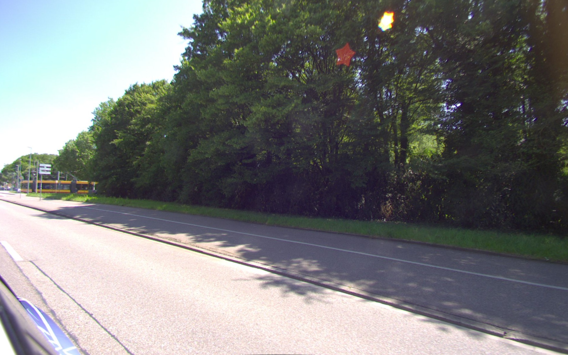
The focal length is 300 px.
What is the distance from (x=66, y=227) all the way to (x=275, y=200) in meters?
11.5

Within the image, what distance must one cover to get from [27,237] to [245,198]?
14.0 m

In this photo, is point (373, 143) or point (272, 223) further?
point (373, 143)

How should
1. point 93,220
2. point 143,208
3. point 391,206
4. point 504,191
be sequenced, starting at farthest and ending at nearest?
1. point 143,208
2. point 391,206
3. point 93,220
4. point 504,191

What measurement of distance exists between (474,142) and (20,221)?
19031 mm

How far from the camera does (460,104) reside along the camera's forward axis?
14613 millimetres

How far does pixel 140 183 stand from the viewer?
107 feet

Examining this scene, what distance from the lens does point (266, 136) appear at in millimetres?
13587

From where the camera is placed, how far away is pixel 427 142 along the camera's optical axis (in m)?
38.2

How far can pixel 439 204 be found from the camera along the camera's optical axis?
46.5 feet

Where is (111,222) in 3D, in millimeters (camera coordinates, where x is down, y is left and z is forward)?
(1920, 7216, 12687)

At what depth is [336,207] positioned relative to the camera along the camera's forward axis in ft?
54.5

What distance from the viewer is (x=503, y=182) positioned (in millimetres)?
12478

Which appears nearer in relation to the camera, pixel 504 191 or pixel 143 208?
pixel 504 191

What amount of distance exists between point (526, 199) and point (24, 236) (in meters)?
17.5

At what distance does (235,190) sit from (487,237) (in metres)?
16.4

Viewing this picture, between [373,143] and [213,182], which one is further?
[213,182]

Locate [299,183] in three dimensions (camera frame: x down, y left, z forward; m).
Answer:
(0.43, -1.34, 19.74)

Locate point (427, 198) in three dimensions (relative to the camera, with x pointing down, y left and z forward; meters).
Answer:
(1.13, -7.79, 15.50)

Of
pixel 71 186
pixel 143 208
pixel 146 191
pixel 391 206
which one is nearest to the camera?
pixel 391 206

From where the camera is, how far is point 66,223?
12.5 meters

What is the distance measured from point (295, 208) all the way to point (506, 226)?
9.85 m

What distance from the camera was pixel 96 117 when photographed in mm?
56505
